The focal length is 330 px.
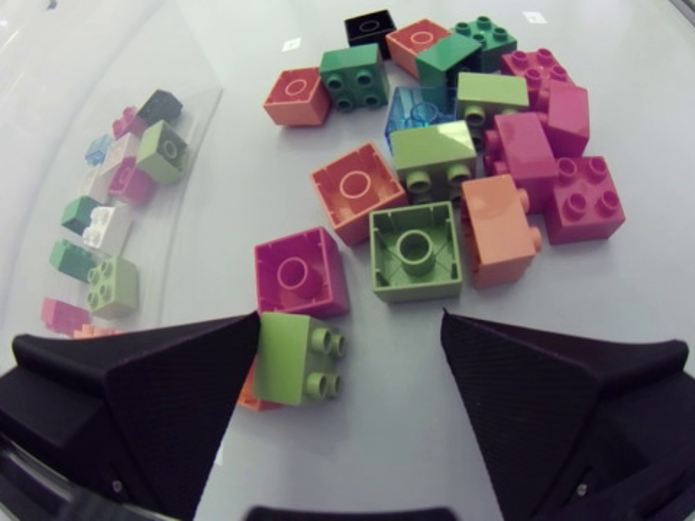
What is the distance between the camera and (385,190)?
13.6 cm

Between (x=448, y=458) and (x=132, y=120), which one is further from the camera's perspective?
(x=132, y=120)

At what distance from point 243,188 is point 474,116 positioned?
0.13 metres

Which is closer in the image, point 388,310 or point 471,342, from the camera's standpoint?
point 471,342

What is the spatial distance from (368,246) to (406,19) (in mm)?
185

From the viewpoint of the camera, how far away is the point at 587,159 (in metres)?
0.11

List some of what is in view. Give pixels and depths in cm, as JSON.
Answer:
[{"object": "magenta brick", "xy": [301, 271], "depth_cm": 13.2}, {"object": "lime brick", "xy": [294, 361], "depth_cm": 10.5}]

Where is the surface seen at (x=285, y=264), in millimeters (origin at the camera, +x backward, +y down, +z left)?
(-129, 2, 24)

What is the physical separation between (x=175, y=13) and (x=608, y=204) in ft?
0.89

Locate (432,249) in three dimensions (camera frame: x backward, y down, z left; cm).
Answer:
(-11.5, -0.4, -3.0)

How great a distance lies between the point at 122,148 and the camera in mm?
135

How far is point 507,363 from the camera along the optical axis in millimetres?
67

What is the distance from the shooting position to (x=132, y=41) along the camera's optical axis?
124 mm

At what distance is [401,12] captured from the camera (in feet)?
0.66

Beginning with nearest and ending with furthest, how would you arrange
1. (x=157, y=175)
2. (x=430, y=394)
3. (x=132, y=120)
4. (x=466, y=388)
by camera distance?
(x=466, y=388) → (x=430, y=394) → (x=132, y=120) → (x=157, y=175)

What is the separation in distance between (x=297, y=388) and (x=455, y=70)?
6.14 inches

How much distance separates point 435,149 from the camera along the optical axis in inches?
4.54

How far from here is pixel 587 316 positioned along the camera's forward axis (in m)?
0.11
